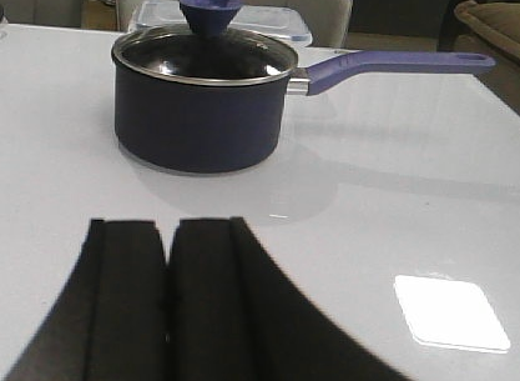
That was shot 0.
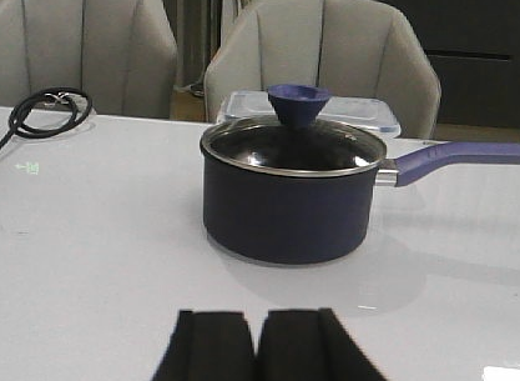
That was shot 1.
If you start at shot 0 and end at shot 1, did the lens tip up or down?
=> Up.
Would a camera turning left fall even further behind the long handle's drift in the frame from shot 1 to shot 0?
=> No.
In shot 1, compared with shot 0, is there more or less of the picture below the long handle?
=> Less.
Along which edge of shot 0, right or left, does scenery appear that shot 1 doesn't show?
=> Right.
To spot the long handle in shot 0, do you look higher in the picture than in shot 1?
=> Yes.
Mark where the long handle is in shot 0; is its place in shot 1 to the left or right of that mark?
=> Right.
